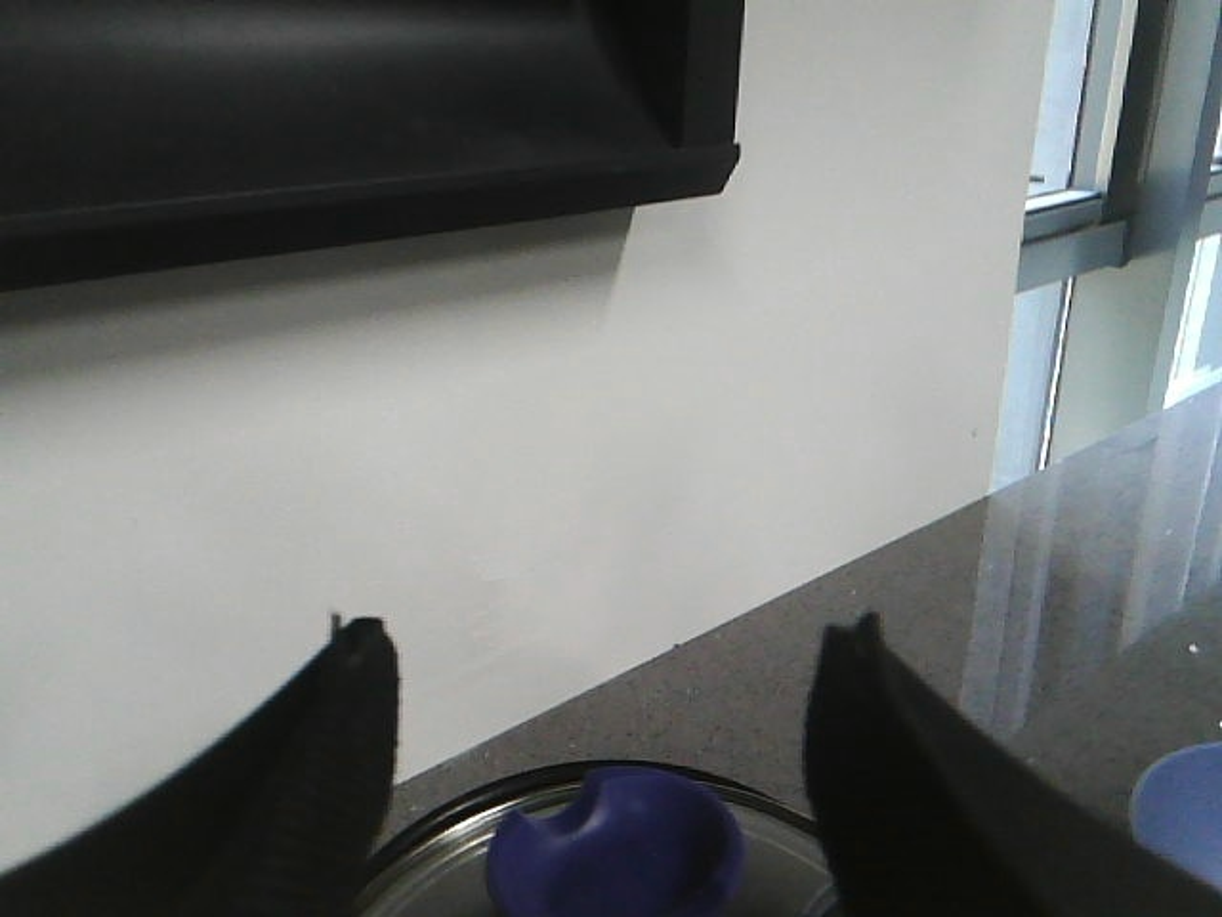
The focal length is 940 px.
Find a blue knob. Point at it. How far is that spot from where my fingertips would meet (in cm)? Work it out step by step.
Where the fingertips would meet: pixel (608, 688), depth: about 11.6 cm
Blue knob: pixel (646, 845), depth: about 23.9 cm
Ahead = object depth - fingertip depth = 23.9 - 11.6 = 12.3 cm
Right of the fingertips: about 0.9 cm
Down from the fingertips: about 7.4 cm
Distance = sqrt(ahead^2 + right^2 + down^2) = sqrt(12.3^2 + 0.9^2 + 7.4^2) = 14.4 cm
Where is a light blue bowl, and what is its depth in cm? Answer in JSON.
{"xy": [1177, 793], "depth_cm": 42.0}
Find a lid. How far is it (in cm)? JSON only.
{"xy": [430, 870], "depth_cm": 28.9}
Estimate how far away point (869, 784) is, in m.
0.10
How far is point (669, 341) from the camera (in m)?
0.54
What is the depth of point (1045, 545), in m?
0.73
